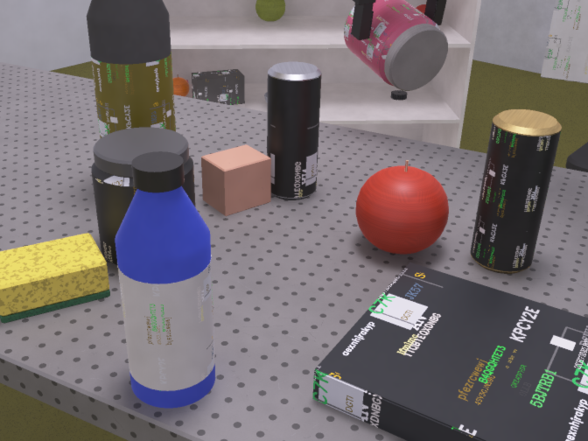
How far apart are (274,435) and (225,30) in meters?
1.505

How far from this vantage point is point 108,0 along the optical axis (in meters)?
0.612

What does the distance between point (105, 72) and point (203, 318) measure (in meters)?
0.304

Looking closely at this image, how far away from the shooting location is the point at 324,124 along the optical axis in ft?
3.044

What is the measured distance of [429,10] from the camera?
869 mm

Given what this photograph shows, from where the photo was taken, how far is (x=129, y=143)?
584mm

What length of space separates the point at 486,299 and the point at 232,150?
0.305 meters

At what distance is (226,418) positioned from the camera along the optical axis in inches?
17.71

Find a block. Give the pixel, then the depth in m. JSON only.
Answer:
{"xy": [236, 179], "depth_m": 0.682}

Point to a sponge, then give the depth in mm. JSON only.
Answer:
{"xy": [47, 276], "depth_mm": 531}

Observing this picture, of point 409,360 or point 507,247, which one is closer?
point 409,360

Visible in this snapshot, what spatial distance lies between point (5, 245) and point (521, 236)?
18.02 inches

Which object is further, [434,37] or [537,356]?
[434,37]

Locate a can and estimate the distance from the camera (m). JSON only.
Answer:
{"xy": [293, 129], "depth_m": 0.687}

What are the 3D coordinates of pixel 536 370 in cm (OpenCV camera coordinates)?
(15.9, 9.8, 46.3)

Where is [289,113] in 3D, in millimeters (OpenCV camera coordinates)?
(-5, -104, 680)

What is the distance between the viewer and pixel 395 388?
44.3 cm

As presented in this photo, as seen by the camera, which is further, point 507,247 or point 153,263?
point 507,247

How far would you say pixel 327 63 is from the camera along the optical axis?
2032mm

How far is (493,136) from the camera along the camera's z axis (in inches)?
22.51
